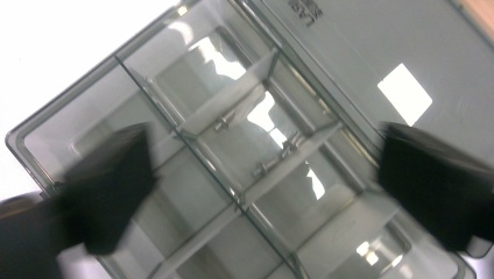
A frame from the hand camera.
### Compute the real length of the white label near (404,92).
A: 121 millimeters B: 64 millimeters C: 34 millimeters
C

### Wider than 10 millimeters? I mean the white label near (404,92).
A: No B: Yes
B

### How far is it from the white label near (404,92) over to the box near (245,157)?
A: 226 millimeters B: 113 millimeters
B

